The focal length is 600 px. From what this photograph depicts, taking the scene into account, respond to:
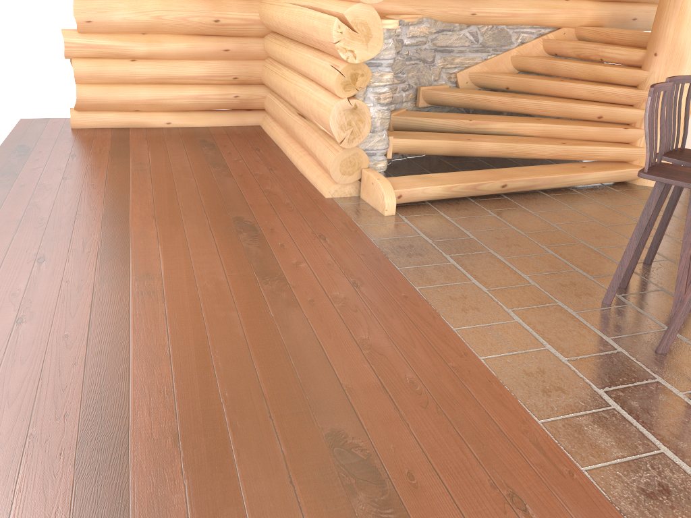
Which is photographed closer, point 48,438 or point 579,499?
point 579,499

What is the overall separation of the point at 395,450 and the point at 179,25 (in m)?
6.29

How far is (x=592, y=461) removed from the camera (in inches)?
97.2

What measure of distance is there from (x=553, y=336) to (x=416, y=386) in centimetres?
97

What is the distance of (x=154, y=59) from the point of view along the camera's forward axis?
7.33 m

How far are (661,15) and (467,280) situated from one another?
12.4 ft

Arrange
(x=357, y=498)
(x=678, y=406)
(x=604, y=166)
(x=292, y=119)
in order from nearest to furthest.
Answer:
(x=357, y=498)
(x=678, y=406)
(x=604, y=166)
(x=292, y=119)

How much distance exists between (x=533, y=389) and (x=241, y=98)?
19.7 feet

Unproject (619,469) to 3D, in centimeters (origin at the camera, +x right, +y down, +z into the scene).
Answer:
(111, 86, 243)

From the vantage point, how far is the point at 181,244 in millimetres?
4290

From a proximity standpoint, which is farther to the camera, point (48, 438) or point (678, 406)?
point (678, 406)

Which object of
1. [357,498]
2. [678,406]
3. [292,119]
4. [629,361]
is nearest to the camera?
[357,498]

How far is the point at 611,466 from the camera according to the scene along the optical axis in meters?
2.45

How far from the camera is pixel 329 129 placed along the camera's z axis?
5.10m

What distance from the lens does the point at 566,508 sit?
2235 mm

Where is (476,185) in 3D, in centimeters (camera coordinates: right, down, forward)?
(117, -66, 536)

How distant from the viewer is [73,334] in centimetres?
315

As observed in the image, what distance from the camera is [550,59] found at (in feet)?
21.4

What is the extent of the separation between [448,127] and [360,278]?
9.14 ft

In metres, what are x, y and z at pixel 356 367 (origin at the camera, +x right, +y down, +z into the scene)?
(0.06, 0.55, 3.00)

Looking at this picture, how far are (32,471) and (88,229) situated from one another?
2518 millimetres

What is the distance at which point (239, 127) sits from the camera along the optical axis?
7.80 m

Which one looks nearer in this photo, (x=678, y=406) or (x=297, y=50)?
(x=678, y=406)
